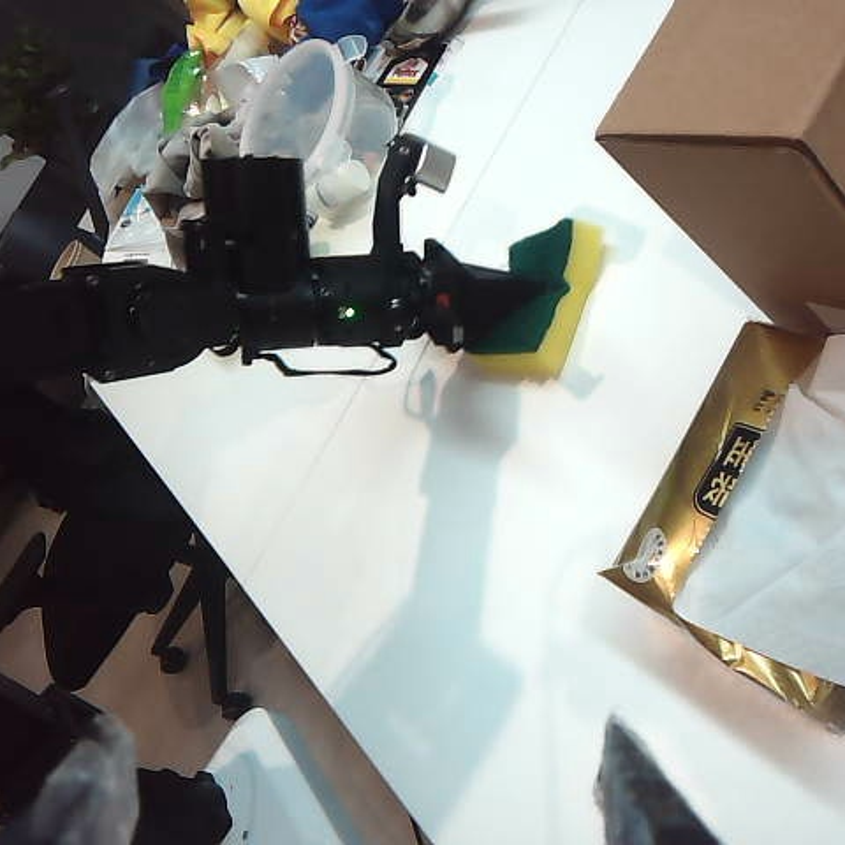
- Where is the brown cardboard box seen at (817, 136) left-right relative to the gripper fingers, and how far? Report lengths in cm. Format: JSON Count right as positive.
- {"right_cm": 10.8}
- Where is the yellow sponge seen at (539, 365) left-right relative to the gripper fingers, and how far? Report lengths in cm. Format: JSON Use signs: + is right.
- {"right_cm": 6.1}
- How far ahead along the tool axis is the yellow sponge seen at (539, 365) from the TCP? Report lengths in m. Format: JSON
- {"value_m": 0.405}
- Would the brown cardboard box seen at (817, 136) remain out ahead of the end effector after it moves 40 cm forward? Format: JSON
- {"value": false}
